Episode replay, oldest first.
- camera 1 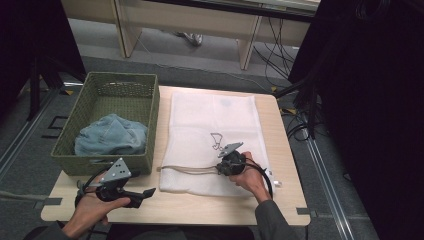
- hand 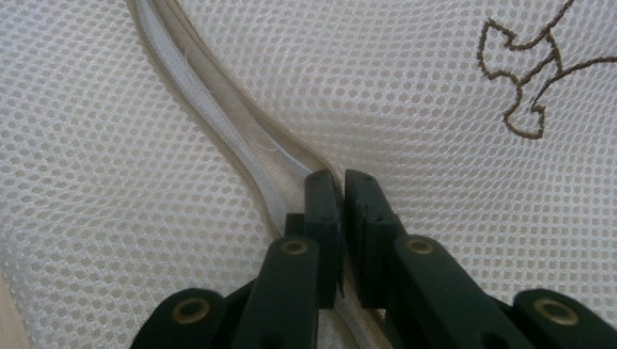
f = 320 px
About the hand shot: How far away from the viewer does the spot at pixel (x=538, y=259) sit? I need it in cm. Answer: 9.8cm
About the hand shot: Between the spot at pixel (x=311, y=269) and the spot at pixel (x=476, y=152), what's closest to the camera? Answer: the spot at pixel (x=311, y=269)
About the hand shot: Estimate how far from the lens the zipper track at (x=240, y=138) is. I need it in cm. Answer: 10.3cm
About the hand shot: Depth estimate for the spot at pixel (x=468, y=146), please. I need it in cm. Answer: 10.6cm
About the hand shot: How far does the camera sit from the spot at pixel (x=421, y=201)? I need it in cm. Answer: 10.7cm
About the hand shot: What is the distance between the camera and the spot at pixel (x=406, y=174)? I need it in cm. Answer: 10.7cm
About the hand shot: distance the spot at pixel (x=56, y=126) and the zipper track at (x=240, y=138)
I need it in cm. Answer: 5.5cm
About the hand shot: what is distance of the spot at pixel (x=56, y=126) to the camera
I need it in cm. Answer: 9.5cm
